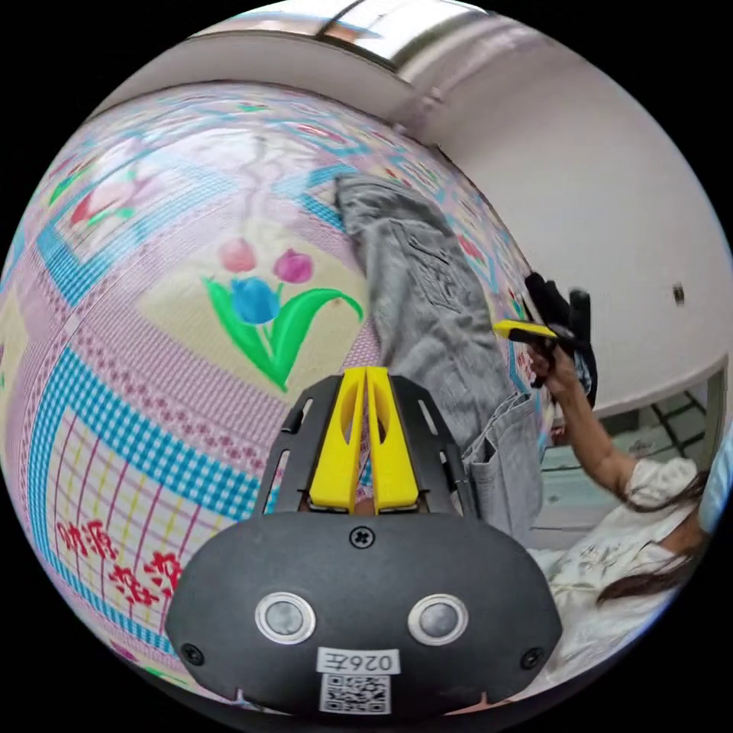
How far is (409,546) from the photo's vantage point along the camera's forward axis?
45 mm

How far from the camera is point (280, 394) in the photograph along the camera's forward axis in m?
0.140

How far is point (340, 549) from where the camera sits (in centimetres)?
4.4

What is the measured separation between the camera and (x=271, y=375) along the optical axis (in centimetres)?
14.0

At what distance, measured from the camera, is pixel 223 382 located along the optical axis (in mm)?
123

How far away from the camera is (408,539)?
0.152 feet

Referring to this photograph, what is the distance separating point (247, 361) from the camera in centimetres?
13.4
